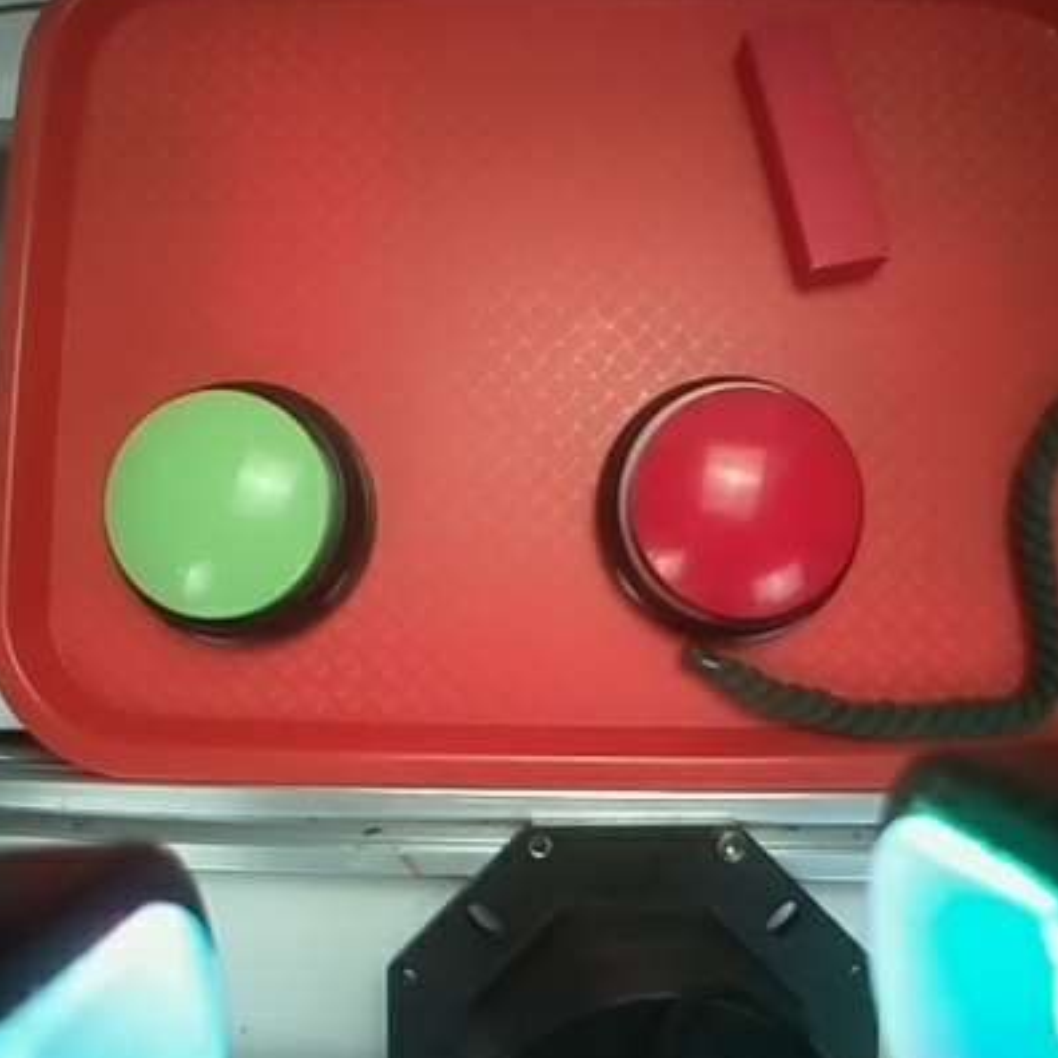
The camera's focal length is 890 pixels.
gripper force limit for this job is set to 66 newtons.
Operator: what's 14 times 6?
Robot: it's 84
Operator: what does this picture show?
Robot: it shows a red tray with two round push buttons, a reddish block and a dark rope on it, seen from a robot's wrist or gripper camera.
Operator: How far is the red button seen at x=746, y=508 from where the picture was taken?
Robot: approximately 25.2 cm
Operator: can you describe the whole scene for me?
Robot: a red plastic tray with a textured surface holds a green dome button on the left, a red dome button to its right, and a long reddish block near the top. a dark twisted rope curves in from the right edge. below the tray there's a metal rail, a black angular mount, and blurry gripper fingers in the bottom corners.
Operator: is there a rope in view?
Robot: yes, there's a dark twisted one on the right side.
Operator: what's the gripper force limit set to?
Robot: 66 newtons
Operator: Which one is deeper in the image, the red tray seen at x=463, y=137 or the green button seen at x=223, y=508?
Robot: the red tray
Operator: Tell me how wide the red button seen at x=746, y=508 is.
Robot: approximately 7.5 cm
